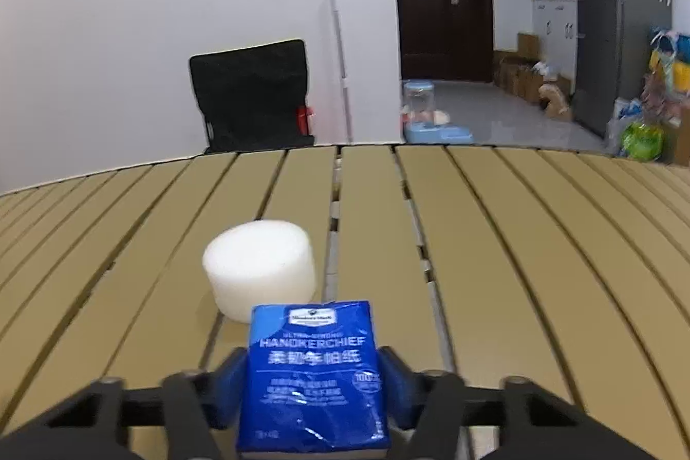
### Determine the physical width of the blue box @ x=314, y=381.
4 cm

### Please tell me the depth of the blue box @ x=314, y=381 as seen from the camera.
12 cm

